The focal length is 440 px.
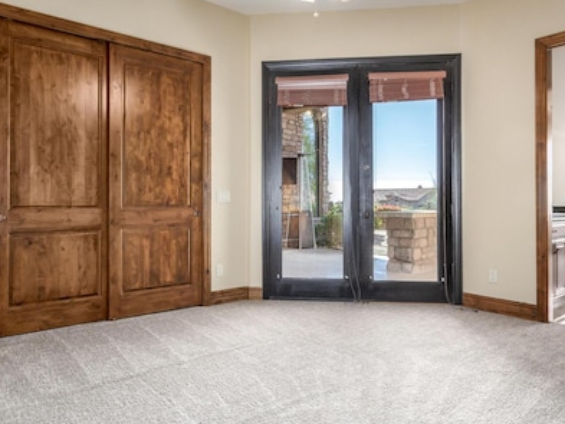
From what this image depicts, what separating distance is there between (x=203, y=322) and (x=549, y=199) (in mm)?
3305

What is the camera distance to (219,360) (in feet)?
9.48

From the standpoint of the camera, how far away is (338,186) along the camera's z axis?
4.71 m

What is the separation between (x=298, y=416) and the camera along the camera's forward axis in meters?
2.14

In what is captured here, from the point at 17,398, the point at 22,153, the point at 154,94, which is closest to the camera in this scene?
the point at 17,398

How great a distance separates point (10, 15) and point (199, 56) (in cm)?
170

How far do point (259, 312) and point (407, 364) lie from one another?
1.65 metres

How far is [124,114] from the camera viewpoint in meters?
3.89

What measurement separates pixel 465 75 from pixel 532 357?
2.78 m

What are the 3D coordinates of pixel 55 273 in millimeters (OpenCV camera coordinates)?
(-1872, 508, 3496)

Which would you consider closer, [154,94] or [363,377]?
[363,377]

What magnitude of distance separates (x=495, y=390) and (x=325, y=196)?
264 cm

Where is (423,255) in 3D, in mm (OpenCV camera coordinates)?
(1453, 446, 4662)

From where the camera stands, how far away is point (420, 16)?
4.59 m

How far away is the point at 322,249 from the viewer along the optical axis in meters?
4.78

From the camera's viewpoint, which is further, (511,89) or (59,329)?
(511,89)

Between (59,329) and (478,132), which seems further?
(478,132)

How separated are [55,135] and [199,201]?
148 cm

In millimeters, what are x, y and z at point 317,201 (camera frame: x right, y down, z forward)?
(363, -111, 4777)

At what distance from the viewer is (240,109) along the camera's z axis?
4.72 metres

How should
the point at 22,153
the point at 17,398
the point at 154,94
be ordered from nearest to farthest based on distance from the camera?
the point at 17,398 < the point at 22,153 < the point at 154,94

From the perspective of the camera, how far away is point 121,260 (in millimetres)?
3872

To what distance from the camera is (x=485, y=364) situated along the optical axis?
2907 millimetres
